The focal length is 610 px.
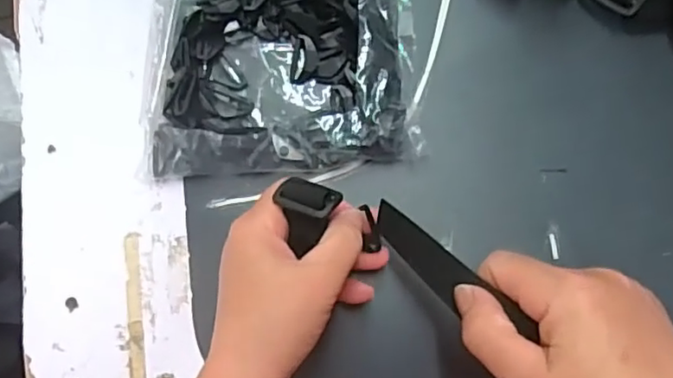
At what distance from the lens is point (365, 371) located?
36.7 centimetres

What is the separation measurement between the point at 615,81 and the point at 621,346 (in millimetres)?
196

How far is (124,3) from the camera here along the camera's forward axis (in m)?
0.40

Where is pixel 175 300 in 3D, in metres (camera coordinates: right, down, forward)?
(-0.103, 0.071, 0.380)

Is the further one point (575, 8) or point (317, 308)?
point (575, 8)

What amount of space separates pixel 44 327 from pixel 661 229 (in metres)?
0.39

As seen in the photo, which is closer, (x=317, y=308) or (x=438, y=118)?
(x=317, y=308)

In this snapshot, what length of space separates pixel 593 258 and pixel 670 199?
58 mm

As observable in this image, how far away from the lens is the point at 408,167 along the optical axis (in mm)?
391

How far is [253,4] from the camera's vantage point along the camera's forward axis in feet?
1.27

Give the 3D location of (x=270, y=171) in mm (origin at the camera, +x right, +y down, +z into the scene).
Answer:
(-43, -11, 390)

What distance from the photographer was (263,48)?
0.40m

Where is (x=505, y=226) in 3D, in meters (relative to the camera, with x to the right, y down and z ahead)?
(0.102, 0.023, 0.381)

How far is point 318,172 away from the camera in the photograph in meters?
0.39

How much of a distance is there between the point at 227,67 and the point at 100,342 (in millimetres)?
197

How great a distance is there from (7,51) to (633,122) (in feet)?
1.40

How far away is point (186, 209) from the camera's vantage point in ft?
1.28

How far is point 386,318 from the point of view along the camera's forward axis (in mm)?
375

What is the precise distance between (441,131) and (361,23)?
84mm

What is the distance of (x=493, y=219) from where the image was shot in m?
0.38

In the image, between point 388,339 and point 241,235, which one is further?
point 388,339
